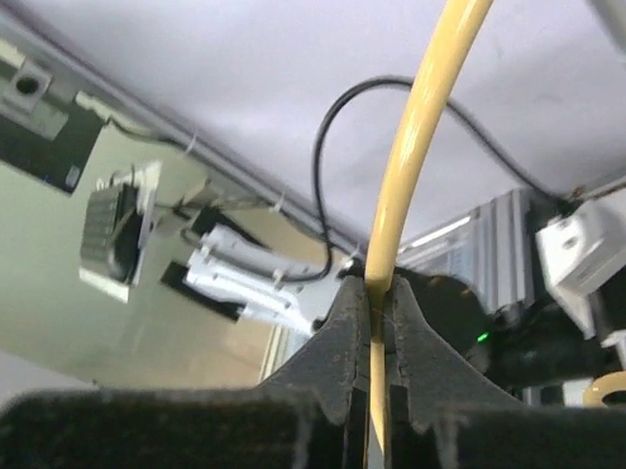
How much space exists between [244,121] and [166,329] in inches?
46.87

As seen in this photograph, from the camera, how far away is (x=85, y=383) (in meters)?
2.156

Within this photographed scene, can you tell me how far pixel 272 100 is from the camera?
734 millimetres

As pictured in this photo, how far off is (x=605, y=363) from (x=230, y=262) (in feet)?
1.076

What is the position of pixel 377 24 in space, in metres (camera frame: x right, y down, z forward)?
(0.074, -0.239, 0.612)

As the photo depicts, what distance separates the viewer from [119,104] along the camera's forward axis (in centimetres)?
76.7

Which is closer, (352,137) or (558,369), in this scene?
(558,369)

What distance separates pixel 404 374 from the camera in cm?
8.2

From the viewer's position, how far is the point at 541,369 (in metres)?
0.347

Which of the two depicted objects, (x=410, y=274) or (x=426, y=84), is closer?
(x=426, y=84)

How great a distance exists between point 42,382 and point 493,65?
196.1cm

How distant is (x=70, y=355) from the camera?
202.6cm

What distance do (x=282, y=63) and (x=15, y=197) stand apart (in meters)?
0.989

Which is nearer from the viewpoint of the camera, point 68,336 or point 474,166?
point 474,166

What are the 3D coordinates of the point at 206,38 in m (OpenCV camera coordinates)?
(-0.126, -0.237, 0.677)

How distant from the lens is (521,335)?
35.7 cm

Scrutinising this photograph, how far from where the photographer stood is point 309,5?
61.1 centimetres
